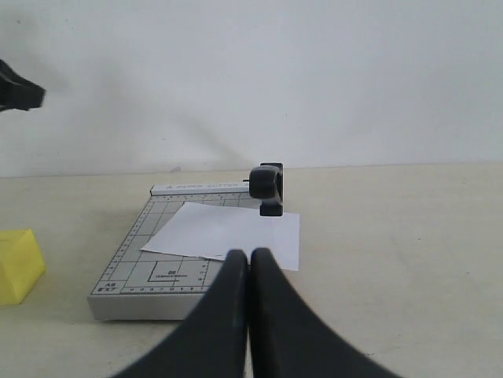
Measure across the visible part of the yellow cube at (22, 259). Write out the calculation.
Real size ≈ 8.0 cm
Opposite edges: (22, 230), (22, 300)
Apparent size = 300 - 230 = 70 px
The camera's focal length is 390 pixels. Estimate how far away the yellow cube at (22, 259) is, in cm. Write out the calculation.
Distance = focal length × real size / apparent size = 390 × 8.0 / 70 = 44.6 cm
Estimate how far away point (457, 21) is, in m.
0.580
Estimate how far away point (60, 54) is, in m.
0.666
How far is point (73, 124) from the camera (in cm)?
72.3
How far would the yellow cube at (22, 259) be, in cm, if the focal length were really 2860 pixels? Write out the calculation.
Distance = focal length × real size / apparent size = 2860 × 8.0 / 70 = 326.9 cm
